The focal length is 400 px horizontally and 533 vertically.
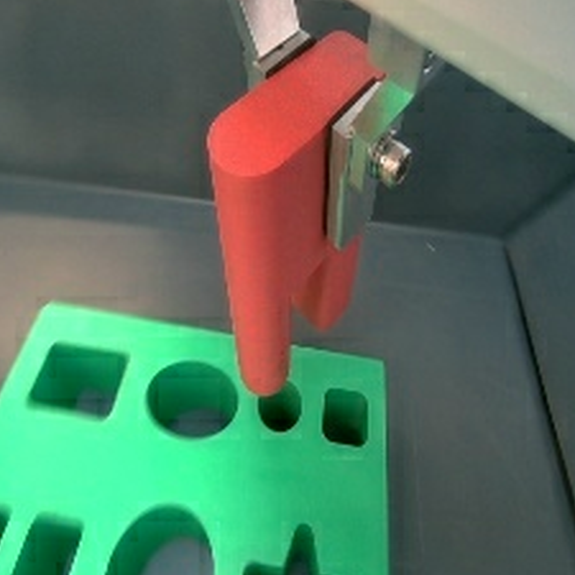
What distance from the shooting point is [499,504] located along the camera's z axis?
26.8cm

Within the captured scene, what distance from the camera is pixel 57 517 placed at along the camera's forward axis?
0.691ft

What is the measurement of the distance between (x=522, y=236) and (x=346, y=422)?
23.1cm

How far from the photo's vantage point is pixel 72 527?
21.4 cm

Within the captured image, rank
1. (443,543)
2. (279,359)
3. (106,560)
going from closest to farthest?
(279,359)
(106,560)
(443,543)

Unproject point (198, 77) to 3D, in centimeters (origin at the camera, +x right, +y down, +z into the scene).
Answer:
(-7.7, -13.6, 34.1)

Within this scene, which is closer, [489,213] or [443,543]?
[443,543]

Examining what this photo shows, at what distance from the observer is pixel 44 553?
219 mm

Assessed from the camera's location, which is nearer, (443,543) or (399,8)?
(399,8)

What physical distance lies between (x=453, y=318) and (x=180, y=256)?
24.5cm

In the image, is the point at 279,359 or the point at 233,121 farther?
the point at 279,359

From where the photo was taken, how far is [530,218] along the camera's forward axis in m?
0.37

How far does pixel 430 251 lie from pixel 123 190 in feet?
1.01

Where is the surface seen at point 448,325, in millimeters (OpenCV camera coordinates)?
(137, 24, 337)

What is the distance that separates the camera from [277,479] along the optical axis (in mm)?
223

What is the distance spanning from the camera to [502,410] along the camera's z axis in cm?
30.1

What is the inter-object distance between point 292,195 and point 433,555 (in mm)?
223

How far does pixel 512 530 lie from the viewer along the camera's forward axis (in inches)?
10.25

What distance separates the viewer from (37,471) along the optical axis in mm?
221

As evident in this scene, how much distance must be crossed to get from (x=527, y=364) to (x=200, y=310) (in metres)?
0.27

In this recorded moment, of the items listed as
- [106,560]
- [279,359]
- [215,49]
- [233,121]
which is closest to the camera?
[233,121]

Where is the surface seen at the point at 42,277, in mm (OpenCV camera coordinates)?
(-213, -7, 348)

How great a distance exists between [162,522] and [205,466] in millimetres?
34
